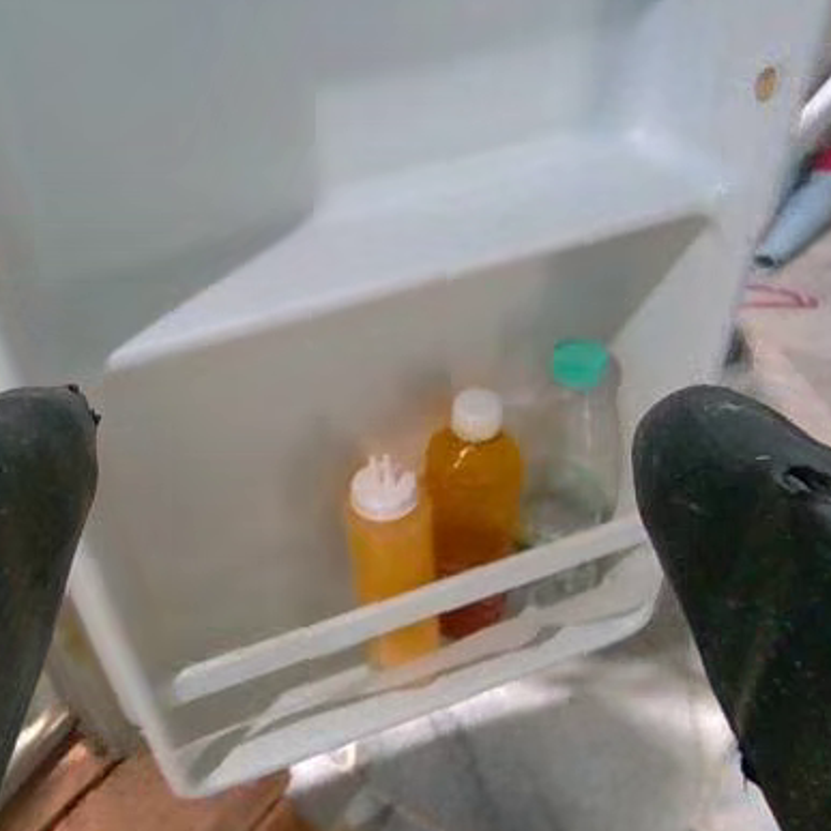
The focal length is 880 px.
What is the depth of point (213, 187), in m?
0.390
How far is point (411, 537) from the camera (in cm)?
51.1
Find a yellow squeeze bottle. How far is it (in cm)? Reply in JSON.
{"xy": [387, 514], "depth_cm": 50.0}
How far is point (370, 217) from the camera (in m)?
0.407
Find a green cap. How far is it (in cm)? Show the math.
Pixel: (578, 359)
Opposite edges: (552, 366), (606, 366)
Size in the image = 606 - 552 = 54 px
Real size ≈ 3.0 cm
Distance from the camera = focal length × real size / size in the image = 880 × 3.0 / 54 = 48.9 cm
